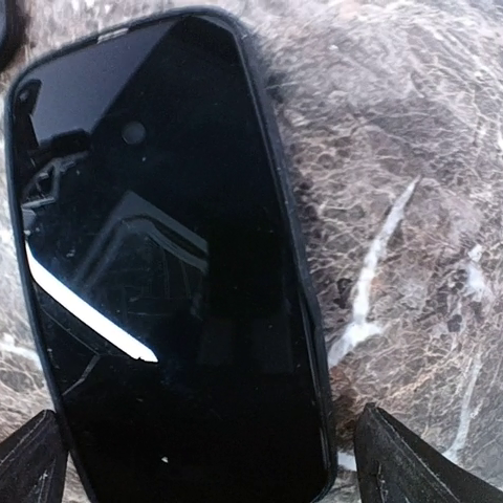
[request] Suppose another picture is butted against this photo's right edge. Is the phone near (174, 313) nearer that shared border than the opposite edge?
[reply] no
[request] Does a leftward nudge carry the phone toward the centre or away from the centre of the image?
[reply] away from the centre
